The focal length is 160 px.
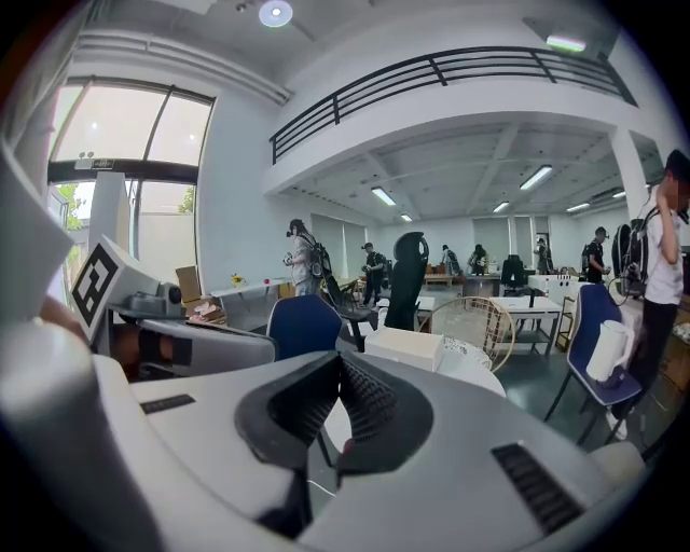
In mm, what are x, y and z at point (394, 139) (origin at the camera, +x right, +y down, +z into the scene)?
(585, -1533, 1506)

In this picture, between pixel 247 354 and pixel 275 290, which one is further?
pixel 275 290

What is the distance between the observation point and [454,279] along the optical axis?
490.0cm

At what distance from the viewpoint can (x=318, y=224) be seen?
164.56 inches

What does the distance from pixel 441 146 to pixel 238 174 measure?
10.888 ft

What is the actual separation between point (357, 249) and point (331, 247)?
1.322 meters

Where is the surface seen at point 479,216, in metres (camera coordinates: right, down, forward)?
(4.554, -1.925, 4.340)

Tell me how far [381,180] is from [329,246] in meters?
2.283

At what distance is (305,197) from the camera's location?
3631mm

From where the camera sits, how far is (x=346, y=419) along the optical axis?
307 millimetres

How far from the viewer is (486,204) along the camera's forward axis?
380.5 cm

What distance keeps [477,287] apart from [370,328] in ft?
11.074

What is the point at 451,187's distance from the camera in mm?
3203

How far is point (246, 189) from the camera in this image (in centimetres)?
245.2

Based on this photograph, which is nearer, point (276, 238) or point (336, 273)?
point (276, 238)

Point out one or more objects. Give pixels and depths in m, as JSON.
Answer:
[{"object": "box", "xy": [405, 347], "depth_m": 0.470}]

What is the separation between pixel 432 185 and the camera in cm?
325.6
